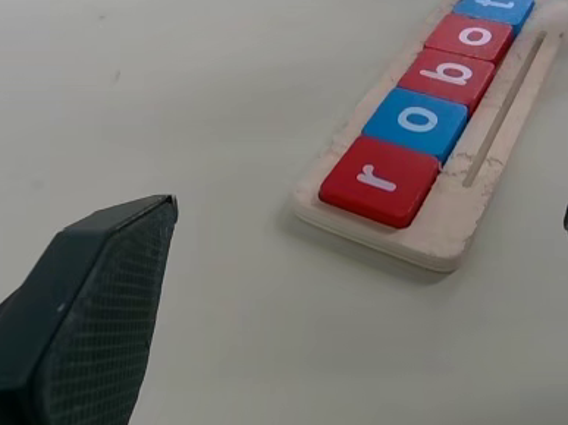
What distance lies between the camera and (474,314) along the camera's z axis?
158 millimetres

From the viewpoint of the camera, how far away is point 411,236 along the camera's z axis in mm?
171

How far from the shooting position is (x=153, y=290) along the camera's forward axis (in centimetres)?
9.3

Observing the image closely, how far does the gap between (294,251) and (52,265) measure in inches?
4.53

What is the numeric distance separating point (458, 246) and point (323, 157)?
0.06 meters

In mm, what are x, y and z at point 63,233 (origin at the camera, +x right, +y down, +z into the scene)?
(-28, 3, 78)

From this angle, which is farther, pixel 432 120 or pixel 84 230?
pixel 432 120

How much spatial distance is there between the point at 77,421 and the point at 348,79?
0.645 ft

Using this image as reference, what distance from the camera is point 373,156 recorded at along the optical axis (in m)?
0.19

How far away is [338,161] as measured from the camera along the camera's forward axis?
188 mm

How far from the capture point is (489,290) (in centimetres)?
16.2

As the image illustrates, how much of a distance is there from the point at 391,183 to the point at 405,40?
4.05 inches

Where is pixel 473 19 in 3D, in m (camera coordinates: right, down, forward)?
(0.080, -0.082, 0.235)

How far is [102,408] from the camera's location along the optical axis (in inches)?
2.86

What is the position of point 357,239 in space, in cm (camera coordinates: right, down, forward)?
(2.3, 0.8, 17.8)

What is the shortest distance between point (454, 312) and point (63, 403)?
4.67 inches

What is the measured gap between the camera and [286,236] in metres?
0.19

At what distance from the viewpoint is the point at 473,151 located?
0.622 ft
